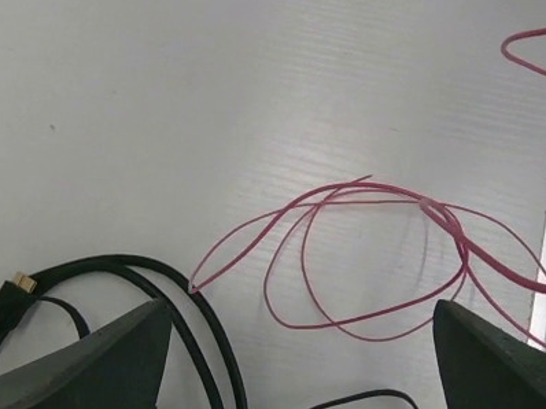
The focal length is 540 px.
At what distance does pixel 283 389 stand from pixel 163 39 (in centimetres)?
18.9

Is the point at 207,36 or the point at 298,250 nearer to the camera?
the point at 298,250

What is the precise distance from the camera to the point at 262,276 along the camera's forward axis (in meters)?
0.267

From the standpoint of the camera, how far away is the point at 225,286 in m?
0.266

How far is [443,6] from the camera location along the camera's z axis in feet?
0.972

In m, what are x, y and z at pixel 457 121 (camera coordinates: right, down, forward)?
(0.098, -0.044, 0.283)

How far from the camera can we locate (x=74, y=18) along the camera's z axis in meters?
0.295

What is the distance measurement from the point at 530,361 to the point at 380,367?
0.563 ft

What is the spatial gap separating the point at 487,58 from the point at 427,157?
6.6 centimetres

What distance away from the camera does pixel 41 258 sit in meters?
0.269

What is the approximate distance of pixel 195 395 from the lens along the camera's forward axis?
25.5cm

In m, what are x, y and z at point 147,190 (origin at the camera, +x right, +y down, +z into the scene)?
(-0.063, -0.007, 0.276)

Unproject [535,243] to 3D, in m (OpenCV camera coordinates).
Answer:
(0.136, 0.020, 0.270)

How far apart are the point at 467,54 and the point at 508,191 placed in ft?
0.254

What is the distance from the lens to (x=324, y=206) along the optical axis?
27.4cm

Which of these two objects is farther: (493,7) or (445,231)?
(493,7)

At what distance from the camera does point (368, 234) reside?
271 mm

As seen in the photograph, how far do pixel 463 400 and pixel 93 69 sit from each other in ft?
0.807

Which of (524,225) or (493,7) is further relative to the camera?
(493,7)

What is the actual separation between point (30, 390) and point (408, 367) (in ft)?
0.682

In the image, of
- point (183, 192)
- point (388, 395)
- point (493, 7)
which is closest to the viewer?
point (388, 395)

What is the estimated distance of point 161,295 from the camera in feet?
0.853

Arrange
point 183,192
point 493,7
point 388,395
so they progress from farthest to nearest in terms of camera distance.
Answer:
point 493,7 > point 183,192 > point 388,395
